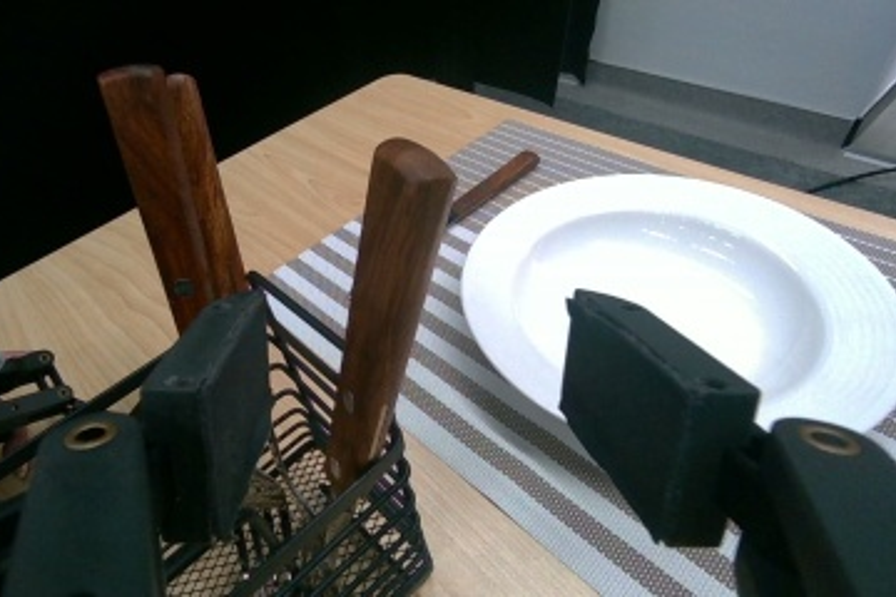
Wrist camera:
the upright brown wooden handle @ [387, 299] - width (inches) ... 0.6
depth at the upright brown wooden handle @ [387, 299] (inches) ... 4.0
